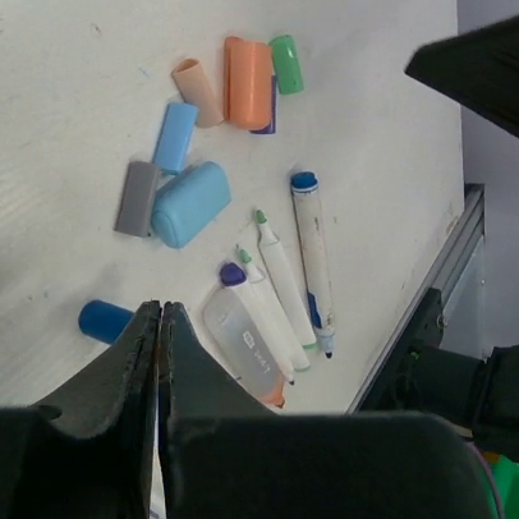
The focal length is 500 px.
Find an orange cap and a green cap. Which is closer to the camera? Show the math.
Orange cap: at (188, 74), depth ~ 21.5 cm
Green cap: at (284, 54), depth ~ 26.7 cm
Depths: 21.5 < 26.7
Answer: orange cap
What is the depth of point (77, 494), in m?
0.051
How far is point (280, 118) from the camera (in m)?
0.284
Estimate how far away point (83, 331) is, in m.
0.196
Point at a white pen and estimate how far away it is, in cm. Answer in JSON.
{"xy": [304, 183], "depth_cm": 29.3}
